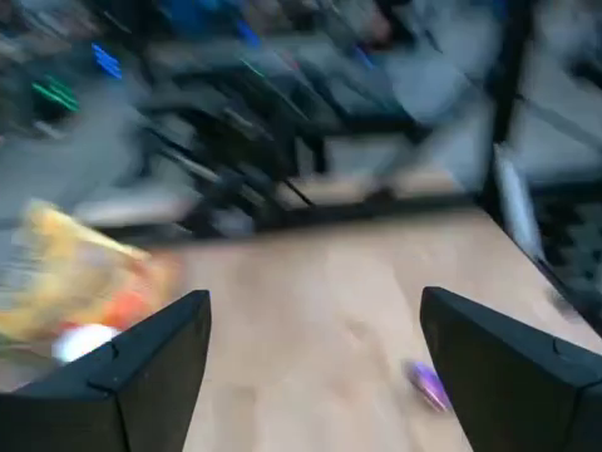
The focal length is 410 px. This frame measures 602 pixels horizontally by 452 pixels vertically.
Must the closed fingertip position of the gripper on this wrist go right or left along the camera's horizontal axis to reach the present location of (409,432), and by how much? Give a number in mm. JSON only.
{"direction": "right", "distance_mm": 96}

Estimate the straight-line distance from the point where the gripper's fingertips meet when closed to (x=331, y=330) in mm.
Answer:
390

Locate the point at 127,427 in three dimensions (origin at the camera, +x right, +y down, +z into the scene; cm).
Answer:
(-2.6, 3.1, 6.0)

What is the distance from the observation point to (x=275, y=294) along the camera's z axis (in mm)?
544

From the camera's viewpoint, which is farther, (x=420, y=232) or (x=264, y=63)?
(x=264, y=63)

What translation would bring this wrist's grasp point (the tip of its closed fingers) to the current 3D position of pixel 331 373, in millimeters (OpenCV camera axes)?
(29, 137, 325)

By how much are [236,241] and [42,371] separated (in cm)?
32.2

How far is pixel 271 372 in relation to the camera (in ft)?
1.446

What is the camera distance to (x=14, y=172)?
3.204 m

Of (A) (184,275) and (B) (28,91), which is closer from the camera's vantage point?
(A) (184,275)

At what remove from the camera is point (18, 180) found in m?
3.075

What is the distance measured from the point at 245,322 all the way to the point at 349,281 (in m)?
0.151

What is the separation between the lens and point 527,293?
20.23 inches

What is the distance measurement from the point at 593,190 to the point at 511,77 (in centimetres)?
25.6

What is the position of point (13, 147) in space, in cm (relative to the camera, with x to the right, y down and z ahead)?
(-272.9, -74.4, 365.3)

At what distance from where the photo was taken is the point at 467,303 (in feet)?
0.310

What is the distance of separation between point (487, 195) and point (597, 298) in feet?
0.737

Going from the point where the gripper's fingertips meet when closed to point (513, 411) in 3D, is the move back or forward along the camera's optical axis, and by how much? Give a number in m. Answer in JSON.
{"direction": "back", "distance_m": 0.037}

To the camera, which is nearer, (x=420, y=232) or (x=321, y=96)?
(x=420, y=232)

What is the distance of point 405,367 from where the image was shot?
0.435m

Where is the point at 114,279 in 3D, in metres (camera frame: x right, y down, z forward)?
(-0.208, 0.059, 0.438)

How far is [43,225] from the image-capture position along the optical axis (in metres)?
0.428

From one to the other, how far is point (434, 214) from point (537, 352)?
0.634 m

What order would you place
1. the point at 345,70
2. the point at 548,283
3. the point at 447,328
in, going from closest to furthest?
the point at 447,328
the point at 548,283
the point at 345,70

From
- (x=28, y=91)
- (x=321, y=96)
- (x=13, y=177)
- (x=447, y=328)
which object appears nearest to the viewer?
(x=447, y=328)

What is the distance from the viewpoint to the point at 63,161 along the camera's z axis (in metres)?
3.333

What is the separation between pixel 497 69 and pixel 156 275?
1.709ft
